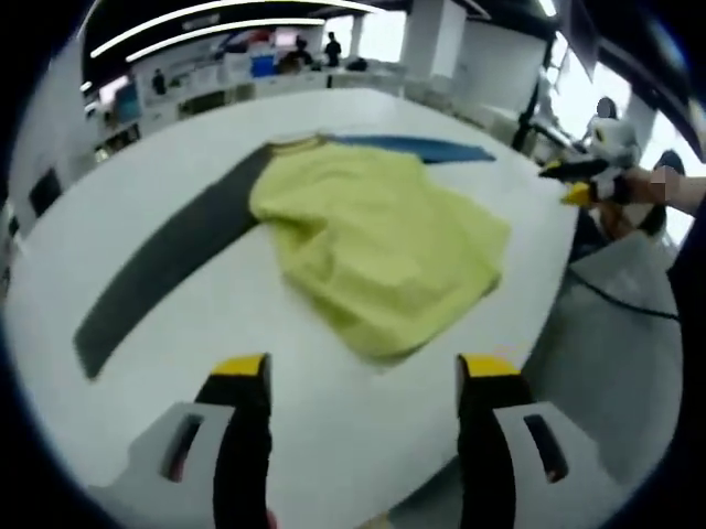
closer to viewer the spot at pixel 242,265 vs the spot at pixel 491,176:
The spot at pixel 242,265.
the spot at pixel 389,146 or the spot at pixel 317,247 nearer camera:
The spot at pixel 317,247.
the spot at pixel 475,76/the spot at pixel 311,281 farther from lens:
The spot at pixel 475,76.
the spot at pixel 261,163 distance from viewpoint:
14 inches.
the spot at pixel 311,281 / the spot at pixel 475,76 distance:
209 inches.
